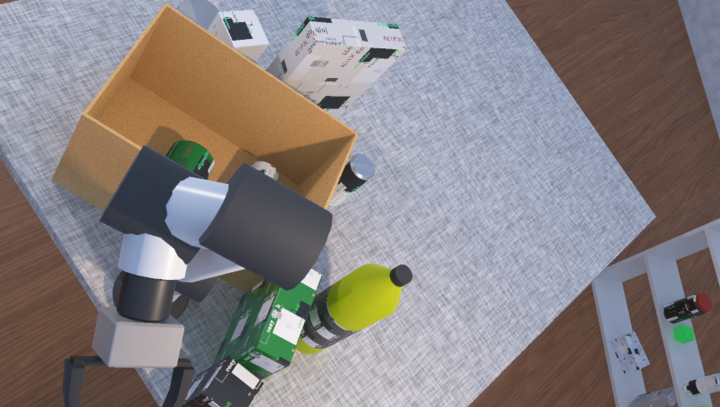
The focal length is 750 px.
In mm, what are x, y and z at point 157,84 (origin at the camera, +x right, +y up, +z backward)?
(-364, 214, -1352)

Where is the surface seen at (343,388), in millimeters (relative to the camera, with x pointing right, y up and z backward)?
(-29, -329, -1336)

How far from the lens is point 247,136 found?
138.9 cm

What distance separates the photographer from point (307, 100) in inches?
49.94

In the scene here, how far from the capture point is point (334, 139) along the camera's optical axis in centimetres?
132.3

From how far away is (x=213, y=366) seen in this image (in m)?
1.144

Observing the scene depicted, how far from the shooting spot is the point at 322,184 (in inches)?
51.15

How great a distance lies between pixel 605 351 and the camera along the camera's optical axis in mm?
2721

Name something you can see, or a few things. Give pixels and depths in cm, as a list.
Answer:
- can [352, 178]: 138.8 cm
- box [336, 59]: 129.4 cm
- bottle [352, 305]: 115.0 cm

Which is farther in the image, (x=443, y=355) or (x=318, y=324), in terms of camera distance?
(x=443, y=355)

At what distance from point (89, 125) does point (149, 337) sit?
0.422m

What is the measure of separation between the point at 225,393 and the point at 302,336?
0.228 metres

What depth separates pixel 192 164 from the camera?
1.261m

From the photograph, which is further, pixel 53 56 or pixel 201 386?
pixel 53 56

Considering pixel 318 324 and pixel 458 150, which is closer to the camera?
pixel 318 324

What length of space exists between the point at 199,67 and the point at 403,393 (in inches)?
27.34

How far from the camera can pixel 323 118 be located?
50.70 inches

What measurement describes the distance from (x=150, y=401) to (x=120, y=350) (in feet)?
3.806
